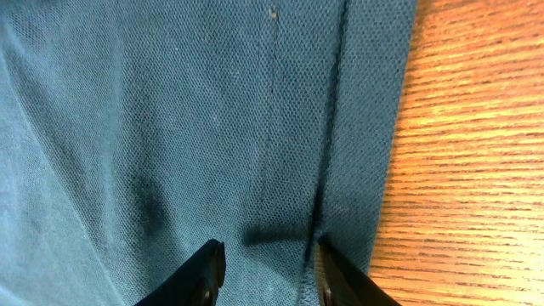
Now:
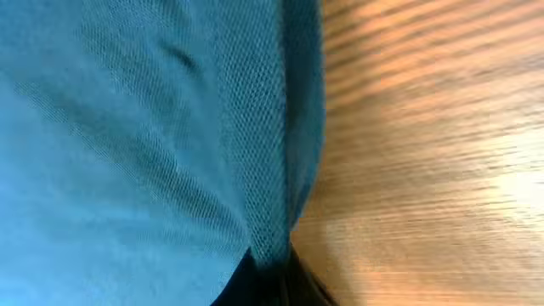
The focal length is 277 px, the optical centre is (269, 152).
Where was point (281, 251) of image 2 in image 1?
on the gripper
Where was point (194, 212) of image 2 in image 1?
out of view
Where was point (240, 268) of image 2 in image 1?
on the gripper
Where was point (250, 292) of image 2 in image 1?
on the gripper
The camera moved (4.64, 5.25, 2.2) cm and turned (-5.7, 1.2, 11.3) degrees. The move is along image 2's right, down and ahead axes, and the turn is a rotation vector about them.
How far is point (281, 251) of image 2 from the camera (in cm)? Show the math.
In image 1: it moves with the camera, so can't triangulate
Estimated depth ~ 7.7 cm
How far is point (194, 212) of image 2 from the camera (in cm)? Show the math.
In image 1: out of view, so can't triangulate
Estimated depth ~ 12.0 cm
